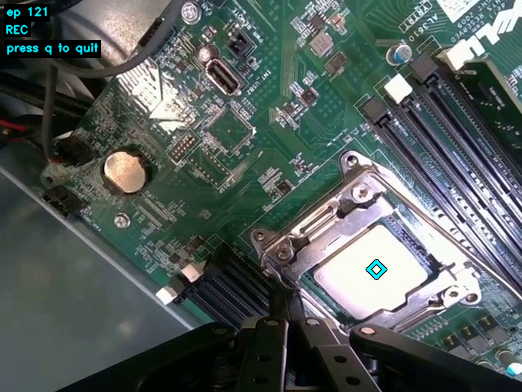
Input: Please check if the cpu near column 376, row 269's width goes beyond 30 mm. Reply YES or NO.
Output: YES.
